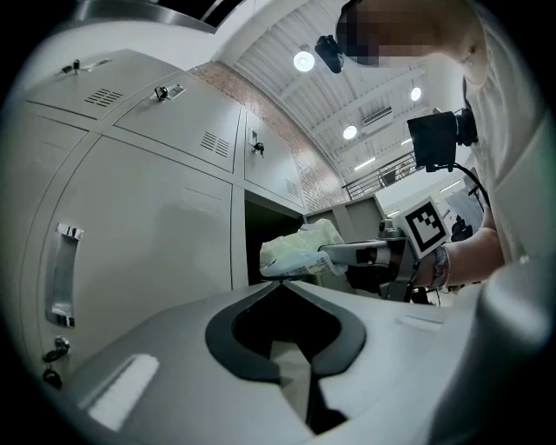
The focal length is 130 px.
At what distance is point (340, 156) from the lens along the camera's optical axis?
4682 mm

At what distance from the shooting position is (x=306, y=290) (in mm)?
87

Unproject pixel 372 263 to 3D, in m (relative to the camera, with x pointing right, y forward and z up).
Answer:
(0.134, 0.160, -0.061)

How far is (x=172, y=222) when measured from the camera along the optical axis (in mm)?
149

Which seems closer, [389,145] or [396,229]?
[396,229]

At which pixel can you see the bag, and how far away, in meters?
(300, 253), 0.200 meters

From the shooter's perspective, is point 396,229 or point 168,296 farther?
point 396,229

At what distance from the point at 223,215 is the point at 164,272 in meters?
0.126

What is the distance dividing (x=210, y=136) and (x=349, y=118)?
17.649ft

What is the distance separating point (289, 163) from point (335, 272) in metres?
0.488

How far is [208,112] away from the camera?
0.274m

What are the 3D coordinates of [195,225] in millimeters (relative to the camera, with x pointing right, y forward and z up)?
(-121, 174, -6)

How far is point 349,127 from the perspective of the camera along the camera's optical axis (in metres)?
3.651

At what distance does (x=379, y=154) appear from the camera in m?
4.375

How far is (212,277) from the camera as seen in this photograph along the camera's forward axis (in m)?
0.163

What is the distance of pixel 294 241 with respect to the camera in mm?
224

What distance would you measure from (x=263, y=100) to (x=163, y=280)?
126.77 inches

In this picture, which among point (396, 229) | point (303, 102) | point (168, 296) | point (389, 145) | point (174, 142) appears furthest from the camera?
point (389, 145)
